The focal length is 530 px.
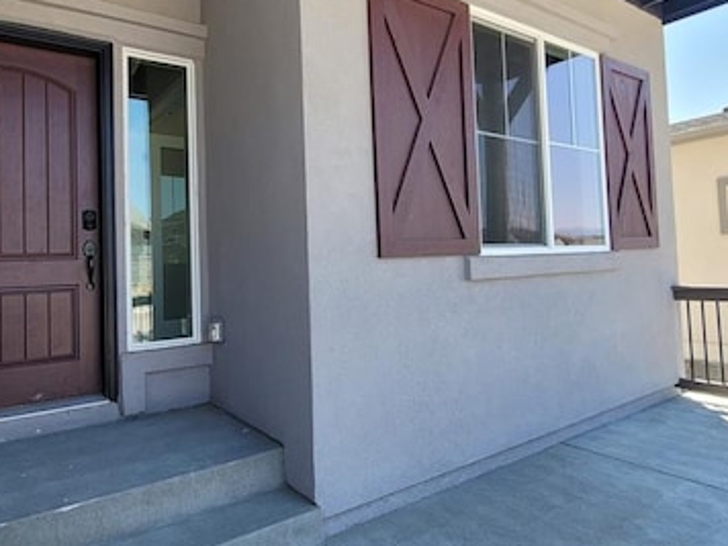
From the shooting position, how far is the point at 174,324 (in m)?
3.10

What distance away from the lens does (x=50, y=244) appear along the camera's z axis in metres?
2.78

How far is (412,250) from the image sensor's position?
2.73 m

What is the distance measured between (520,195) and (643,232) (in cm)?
150

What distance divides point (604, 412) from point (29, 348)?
373cm

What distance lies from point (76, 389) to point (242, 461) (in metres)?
1.18

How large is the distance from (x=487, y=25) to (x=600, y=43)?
127cm

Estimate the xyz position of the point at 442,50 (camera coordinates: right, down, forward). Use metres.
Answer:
(0.43, -1.26, 2.92)

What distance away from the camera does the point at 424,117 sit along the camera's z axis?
2803 millimetres

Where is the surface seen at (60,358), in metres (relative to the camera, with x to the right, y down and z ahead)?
(-1.68, 0.47, 2.84)

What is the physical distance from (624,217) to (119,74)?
372 centimetres

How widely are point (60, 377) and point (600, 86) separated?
418 centimetres

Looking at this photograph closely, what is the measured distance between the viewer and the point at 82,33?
2.74 meters

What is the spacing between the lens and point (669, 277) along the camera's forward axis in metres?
4.71

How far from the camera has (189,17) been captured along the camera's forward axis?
316 cm

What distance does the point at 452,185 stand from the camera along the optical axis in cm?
294

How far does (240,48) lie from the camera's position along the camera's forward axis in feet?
9.23

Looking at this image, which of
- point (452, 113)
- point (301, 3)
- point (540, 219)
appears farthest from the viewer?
point (540, 219)

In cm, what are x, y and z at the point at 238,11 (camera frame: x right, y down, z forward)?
(-71, -147, 283)

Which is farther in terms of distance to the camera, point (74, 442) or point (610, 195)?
point (610, 195)

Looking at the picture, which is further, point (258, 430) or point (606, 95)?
point (606, 95)

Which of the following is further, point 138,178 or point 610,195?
point 610,195

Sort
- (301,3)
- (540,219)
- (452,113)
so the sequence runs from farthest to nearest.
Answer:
(540,219)
(452,113)
(301,3)
